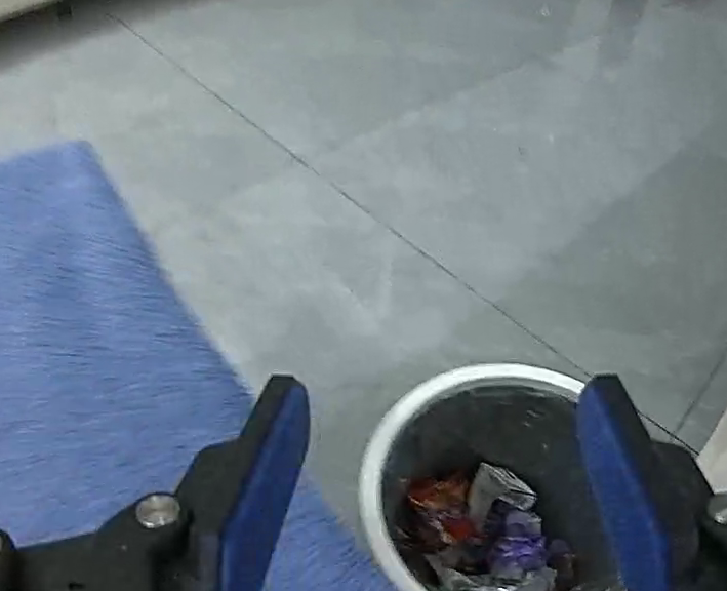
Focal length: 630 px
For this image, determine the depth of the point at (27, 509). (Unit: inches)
The point at (27, 509) sits about 8.4 in away.
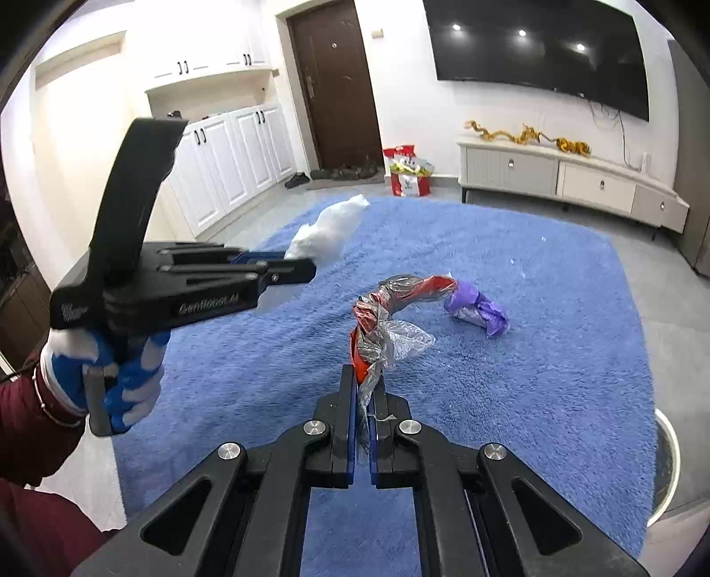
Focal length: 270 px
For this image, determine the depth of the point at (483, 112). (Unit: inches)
The point at (483, 112) sits about 52.6 in away.
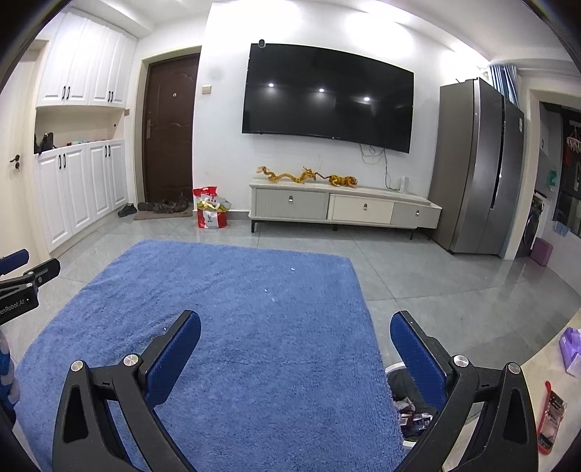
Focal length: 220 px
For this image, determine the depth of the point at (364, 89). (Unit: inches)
The point at (364, 89) sits about 60.7 in away.
